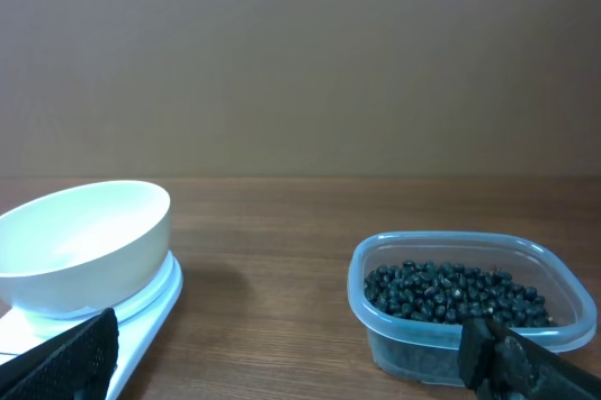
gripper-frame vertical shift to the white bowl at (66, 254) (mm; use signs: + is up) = -139
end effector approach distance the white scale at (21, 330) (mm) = 169
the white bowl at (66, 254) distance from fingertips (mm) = 376
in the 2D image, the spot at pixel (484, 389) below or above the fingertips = below
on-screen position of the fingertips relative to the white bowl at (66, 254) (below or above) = below
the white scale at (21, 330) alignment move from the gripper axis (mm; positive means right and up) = -242, -165
